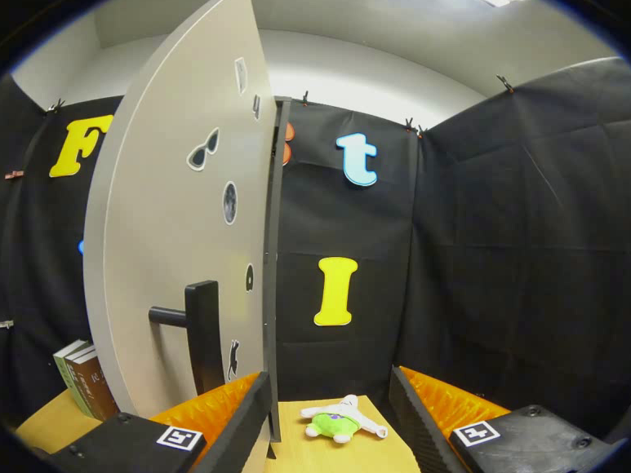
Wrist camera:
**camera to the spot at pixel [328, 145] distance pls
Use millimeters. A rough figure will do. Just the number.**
455

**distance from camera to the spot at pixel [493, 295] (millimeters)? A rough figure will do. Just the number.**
294

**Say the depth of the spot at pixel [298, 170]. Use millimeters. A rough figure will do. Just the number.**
433

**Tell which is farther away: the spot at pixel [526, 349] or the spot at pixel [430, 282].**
spot at pixel [430, 282]

